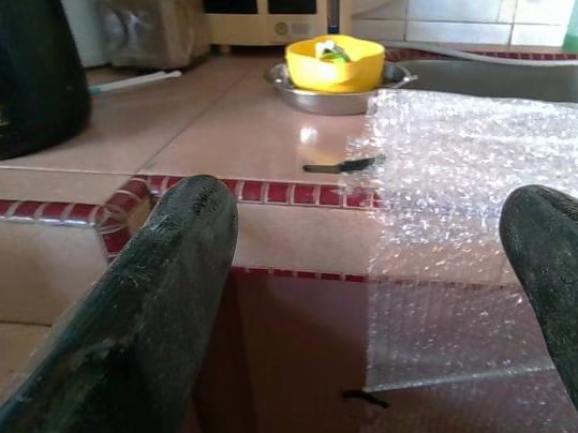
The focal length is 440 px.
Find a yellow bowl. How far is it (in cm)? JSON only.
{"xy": [311, 74], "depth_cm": 43.7}
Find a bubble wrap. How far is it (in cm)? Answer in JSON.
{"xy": [458, 361], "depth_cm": 39.5}
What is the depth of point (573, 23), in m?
0.723
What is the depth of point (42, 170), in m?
0.349
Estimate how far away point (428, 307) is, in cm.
35.0
